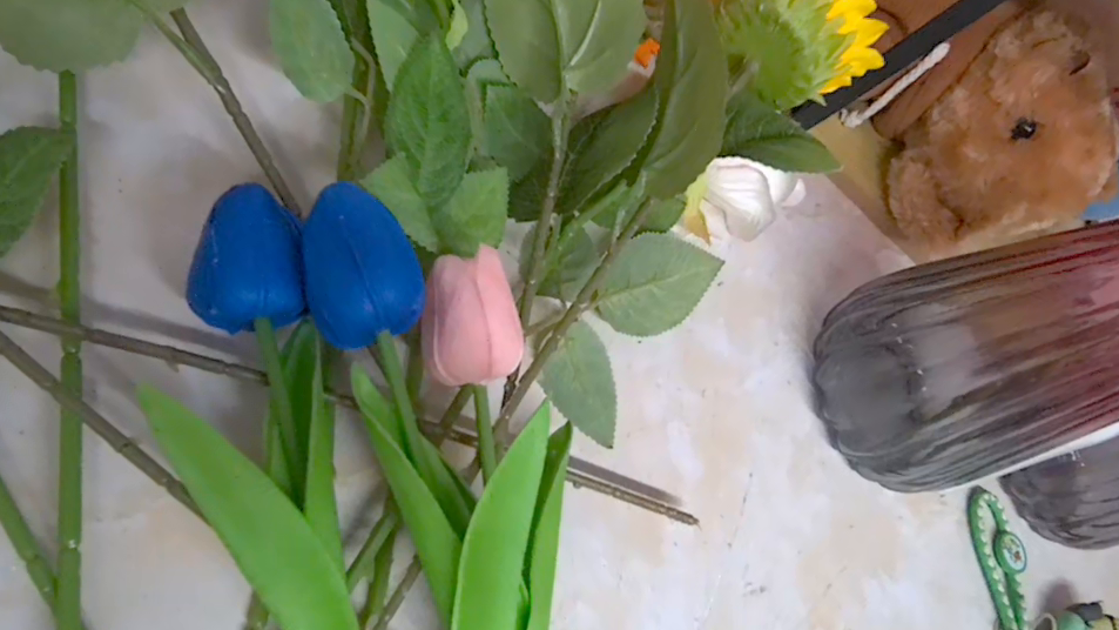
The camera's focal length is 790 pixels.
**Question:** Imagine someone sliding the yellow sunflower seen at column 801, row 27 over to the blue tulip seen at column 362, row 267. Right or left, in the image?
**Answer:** Left.

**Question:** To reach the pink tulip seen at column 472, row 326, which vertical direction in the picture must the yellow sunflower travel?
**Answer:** Down.

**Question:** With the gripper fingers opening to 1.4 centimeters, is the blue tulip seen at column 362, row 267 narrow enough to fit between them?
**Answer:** No.

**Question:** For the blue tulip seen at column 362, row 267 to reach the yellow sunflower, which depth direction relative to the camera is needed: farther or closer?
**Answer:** Farther.

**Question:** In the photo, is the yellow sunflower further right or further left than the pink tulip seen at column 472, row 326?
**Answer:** Right.

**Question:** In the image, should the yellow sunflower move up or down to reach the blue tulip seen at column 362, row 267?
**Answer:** Down.

